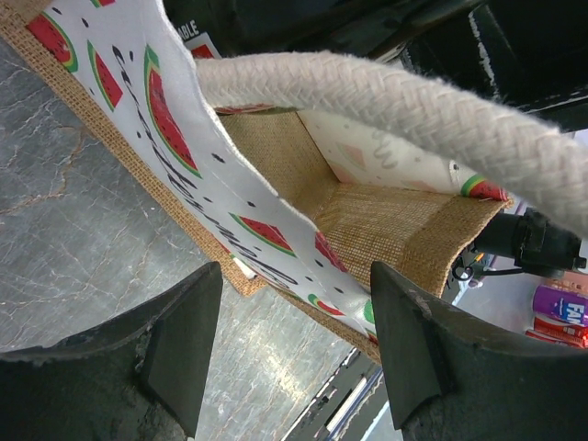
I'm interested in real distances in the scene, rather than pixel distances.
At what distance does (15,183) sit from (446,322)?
0.209m

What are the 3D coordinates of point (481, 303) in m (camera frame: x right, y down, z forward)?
(0.308, 0.142, 0.601)

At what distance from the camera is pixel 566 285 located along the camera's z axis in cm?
77.7

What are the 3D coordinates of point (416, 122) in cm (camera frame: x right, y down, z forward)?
(2.0, -1.7, 6.2)

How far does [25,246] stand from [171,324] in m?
0.149

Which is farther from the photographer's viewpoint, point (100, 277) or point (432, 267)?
point (100, 277)

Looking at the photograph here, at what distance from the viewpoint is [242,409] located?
0.990 ft

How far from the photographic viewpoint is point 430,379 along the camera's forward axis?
8.0 centimetres

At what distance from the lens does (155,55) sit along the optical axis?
9.0 centimetres

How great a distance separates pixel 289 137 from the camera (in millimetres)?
290

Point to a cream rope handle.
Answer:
[386, 101]

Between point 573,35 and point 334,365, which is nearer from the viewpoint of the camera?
point 573,35

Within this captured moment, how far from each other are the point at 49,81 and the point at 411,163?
0.694ft

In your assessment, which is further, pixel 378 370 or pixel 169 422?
pixel 378 370

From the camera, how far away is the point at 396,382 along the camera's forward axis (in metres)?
0.108

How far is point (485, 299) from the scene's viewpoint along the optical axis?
2.003 feet

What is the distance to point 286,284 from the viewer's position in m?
0.197

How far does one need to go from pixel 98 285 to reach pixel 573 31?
24.3 cm
